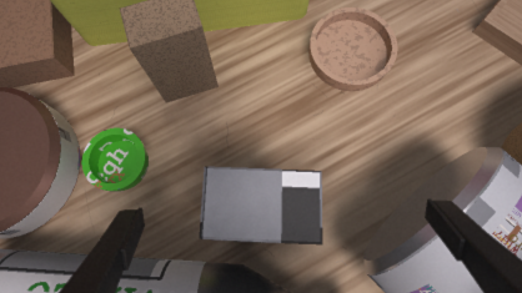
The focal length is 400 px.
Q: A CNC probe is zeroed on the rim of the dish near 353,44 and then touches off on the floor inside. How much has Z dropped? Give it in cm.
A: 1.0
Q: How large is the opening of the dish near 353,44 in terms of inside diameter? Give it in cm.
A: 4.7
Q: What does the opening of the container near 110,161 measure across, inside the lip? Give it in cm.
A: 2.9
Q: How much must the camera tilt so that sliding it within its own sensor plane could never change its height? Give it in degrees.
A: 13
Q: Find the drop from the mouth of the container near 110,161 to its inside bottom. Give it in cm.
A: 1.2
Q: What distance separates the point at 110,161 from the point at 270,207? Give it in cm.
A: 14.7
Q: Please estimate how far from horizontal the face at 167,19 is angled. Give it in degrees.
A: 0
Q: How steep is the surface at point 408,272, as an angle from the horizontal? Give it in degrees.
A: 52
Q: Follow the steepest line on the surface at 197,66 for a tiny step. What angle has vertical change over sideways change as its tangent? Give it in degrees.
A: 90
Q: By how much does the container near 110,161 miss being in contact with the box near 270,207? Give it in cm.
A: 5.1
